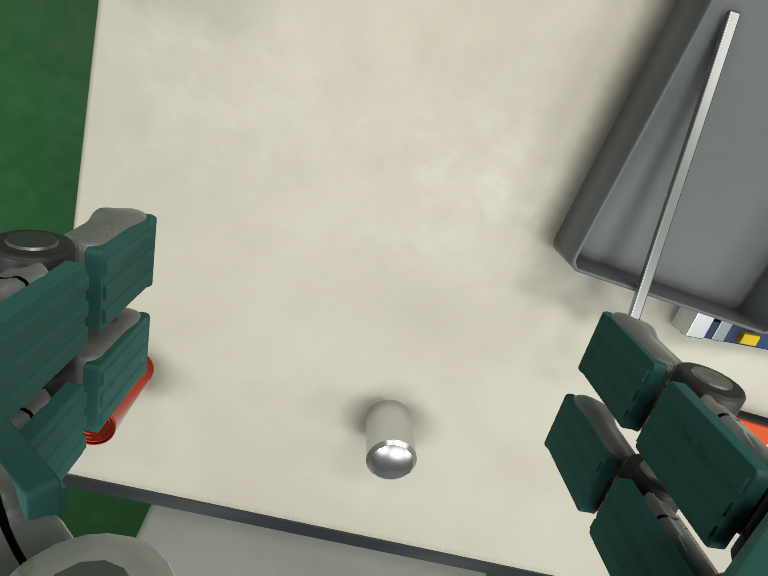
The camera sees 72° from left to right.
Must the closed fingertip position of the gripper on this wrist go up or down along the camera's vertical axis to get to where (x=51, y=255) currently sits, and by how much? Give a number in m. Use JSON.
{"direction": "up", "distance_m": 0.021}

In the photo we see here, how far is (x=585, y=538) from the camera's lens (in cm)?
92.7

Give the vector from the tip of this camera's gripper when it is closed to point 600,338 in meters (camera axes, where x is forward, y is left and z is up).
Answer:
(-0.004, -0.063, 0.001)

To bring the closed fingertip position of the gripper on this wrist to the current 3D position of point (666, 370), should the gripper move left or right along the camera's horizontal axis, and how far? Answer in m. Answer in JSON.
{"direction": "right", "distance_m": 0.069}

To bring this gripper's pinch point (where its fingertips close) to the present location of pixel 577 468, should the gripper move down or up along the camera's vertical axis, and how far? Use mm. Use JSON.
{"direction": "down", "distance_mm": 34}

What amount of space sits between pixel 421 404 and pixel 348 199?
0.333 meters

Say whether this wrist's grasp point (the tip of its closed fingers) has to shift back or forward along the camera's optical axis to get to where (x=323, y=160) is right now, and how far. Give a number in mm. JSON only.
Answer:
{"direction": "forward", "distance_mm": 495}

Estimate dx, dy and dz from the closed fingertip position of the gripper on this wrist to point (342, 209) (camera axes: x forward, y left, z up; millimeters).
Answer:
(520, 49, 115)

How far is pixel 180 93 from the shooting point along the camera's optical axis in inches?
23.83

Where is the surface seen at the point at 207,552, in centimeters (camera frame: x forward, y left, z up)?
(141.7, 47.6, -71.3)

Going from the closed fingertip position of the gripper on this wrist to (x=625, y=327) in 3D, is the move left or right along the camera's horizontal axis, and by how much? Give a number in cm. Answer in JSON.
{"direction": "right", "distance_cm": 6.6}

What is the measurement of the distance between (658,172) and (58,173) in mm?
1498

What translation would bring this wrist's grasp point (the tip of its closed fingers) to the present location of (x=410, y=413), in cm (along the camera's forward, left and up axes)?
(65.4, -4.4, -17.7)

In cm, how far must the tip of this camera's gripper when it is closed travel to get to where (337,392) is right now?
65.2

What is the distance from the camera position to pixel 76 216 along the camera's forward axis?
0.659 m

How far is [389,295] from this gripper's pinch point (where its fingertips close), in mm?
572

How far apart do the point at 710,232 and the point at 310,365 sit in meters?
0.572

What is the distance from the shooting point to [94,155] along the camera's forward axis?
62.9cm

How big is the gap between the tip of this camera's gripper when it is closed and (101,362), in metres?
0.067

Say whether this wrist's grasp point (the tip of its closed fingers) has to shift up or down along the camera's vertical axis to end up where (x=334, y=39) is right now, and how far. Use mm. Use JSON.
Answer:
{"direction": "up", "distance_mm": 293}
